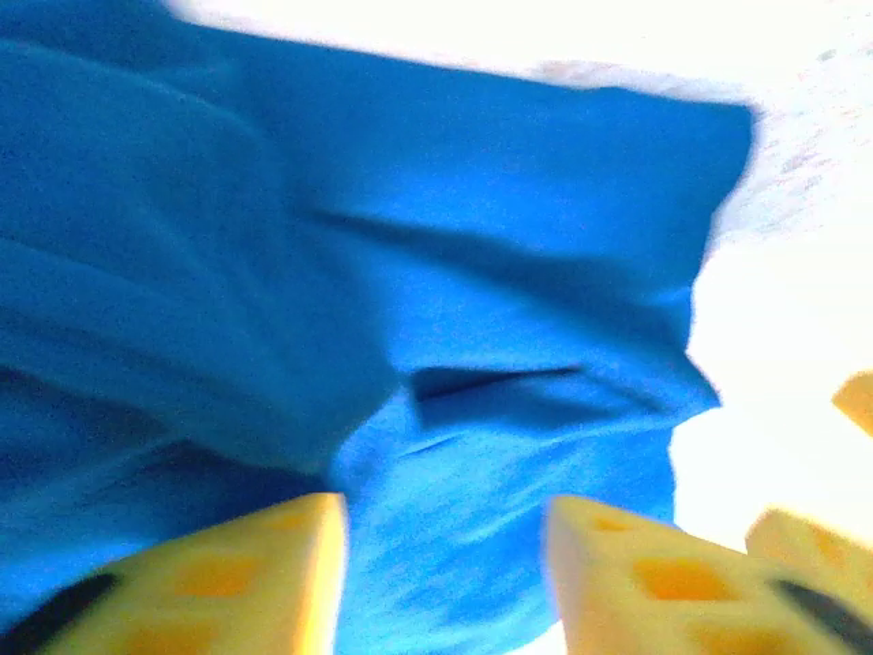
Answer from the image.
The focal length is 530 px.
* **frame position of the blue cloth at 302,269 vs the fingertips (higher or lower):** higher
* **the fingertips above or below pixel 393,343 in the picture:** below
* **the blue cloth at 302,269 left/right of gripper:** left
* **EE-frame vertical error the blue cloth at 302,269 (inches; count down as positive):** -1.0
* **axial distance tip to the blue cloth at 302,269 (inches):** 2.2
